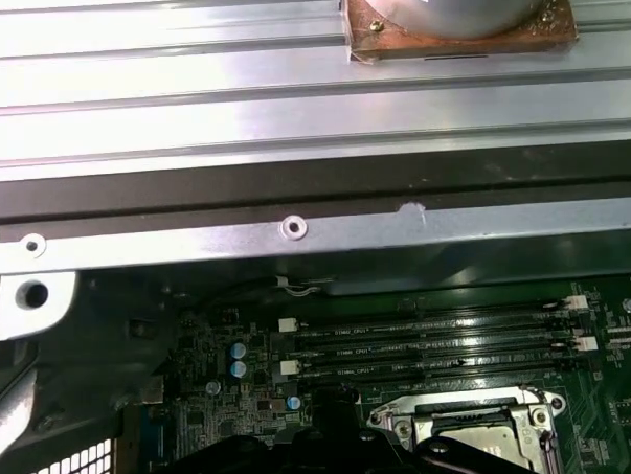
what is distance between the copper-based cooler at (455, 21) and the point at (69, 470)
I'd say 12.5 inches.

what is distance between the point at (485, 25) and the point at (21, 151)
I'd say 12.4 inches.

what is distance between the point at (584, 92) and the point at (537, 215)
I'd say 10.4 inches.

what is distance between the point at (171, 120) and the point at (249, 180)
I'd say 8.4 inches.

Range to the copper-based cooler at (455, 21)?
It's 10.9 inches away.

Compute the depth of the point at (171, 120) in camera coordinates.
The camera is 10.5 inches from the point at (171, 120).

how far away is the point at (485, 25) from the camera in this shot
It's roughly 11.1 inches from the lens.

